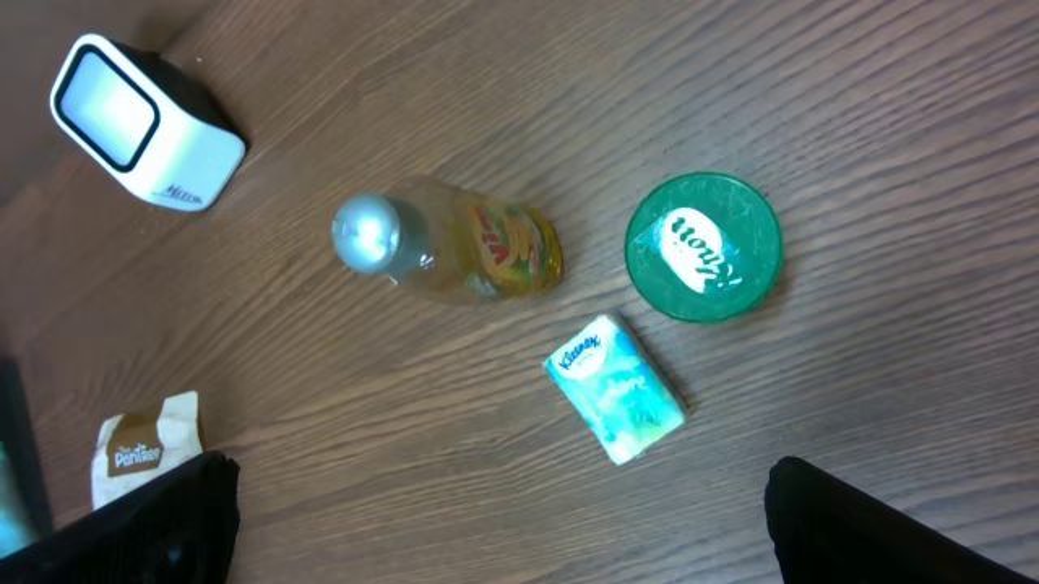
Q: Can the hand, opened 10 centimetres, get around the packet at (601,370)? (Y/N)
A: Y
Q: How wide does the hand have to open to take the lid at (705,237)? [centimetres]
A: I'd put it at 6.3 centimetres.
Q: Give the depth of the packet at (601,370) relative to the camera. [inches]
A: Close to 11.8 inches.
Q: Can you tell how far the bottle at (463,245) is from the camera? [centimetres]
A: The bottle at (463,245) sits about 23.0 centimetres away.
